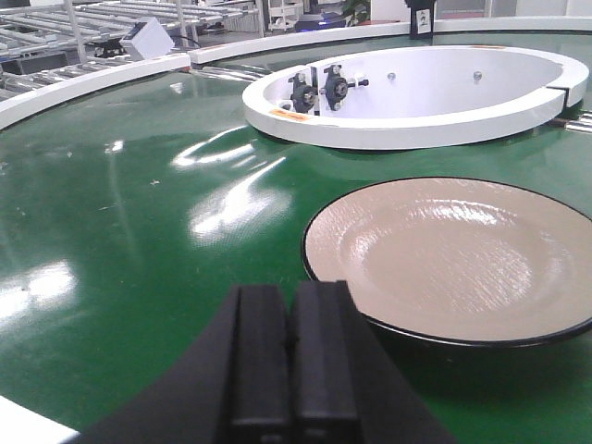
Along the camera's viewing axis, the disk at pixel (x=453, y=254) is 35.6 cm out.
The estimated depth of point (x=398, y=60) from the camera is 112.2 cm.
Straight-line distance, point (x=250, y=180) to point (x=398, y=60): 70.8 cm.
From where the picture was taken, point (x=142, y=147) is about 74.1 cm away.
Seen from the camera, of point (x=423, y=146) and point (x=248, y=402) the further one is point (x=423, y=146).
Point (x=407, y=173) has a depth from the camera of 54.9 cm.
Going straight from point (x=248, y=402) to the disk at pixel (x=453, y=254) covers 30.5 cm.
